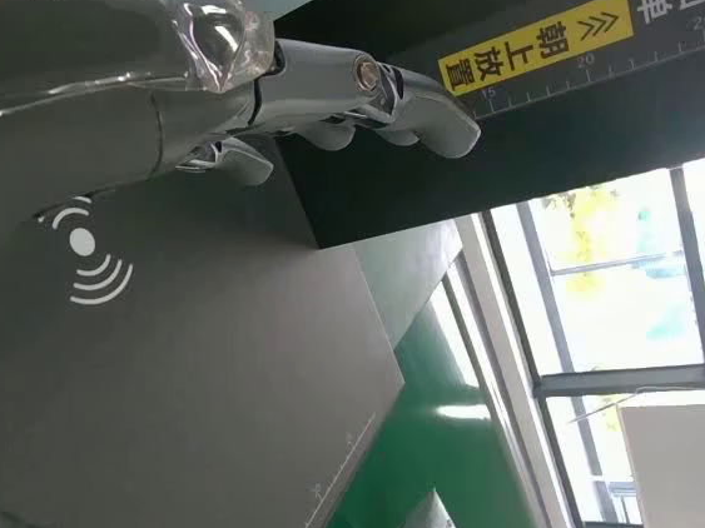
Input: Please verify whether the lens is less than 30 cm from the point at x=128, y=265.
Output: yep
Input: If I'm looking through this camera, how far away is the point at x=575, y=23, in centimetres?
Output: Roughly 25.3 cm.
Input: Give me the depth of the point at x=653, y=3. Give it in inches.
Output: The camera is 9.4 in from the point at x=653, y=3.
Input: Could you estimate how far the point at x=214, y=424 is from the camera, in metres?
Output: It's 0.245 m away.
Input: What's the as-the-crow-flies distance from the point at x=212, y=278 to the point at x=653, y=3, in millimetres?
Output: Roughly 233 mm.
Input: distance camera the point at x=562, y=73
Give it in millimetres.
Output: Approximately 263 mm.
